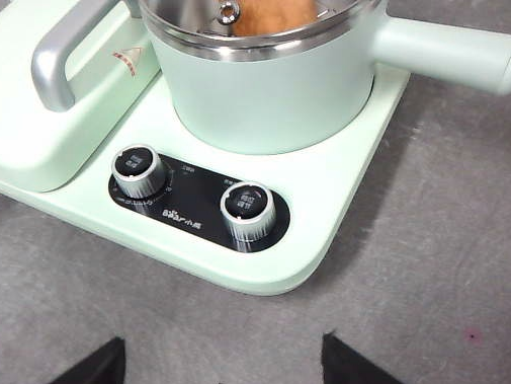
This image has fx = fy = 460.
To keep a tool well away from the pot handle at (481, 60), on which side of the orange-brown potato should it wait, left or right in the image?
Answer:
left
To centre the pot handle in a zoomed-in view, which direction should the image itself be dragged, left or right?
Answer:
left
